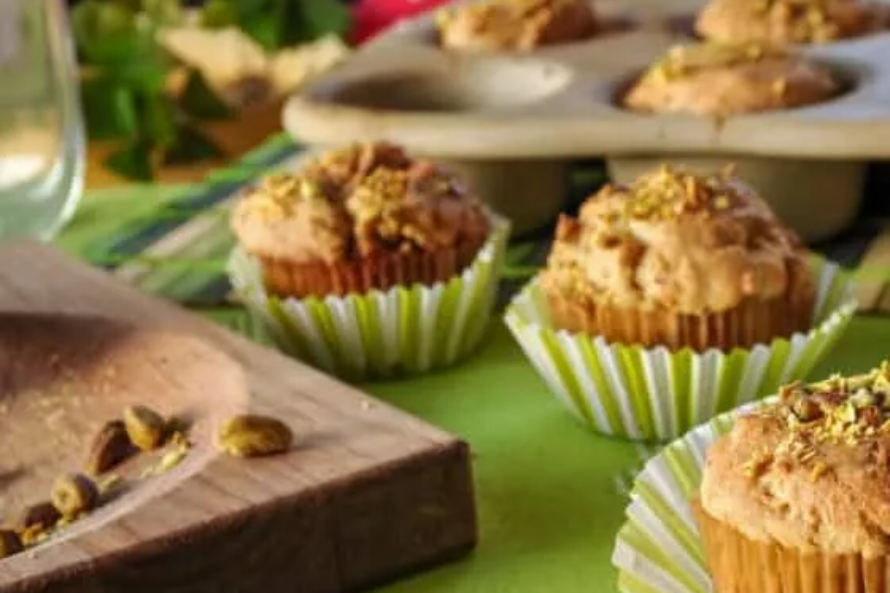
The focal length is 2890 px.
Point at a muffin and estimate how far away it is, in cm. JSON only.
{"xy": [870, 538], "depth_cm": 58.0}
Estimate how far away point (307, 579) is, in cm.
63.7
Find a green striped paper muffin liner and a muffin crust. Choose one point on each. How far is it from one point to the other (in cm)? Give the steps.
Green striped paper muffin liner: pixel (668, 372), depth ≈ 72.2 cm
Muffin crust: pixel (868, 468), depth ≈ 58.5 cm
Offset in the image plane ≈ 4.5 cm
Depth offset = 72.2 − 58.5 = 13.7 cm
Total distance = √(offset in the image plane² + depth offset²) = √(4.5² + 13.7²) = 14.4 cm
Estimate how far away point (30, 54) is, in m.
0.851
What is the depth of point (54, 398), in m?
0.736
